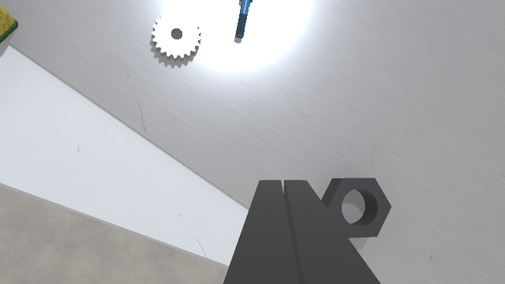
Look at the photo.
Q: Distance of the bolt from the gripper fingertips? I need it in centimetres.
A: 21.8
Q: Determine the axial distance between the fingertips and the nut. I need it in centimetres.
A: 16.2
Q: In the gripper's camera frame: up or down to point at the nut?
A: down
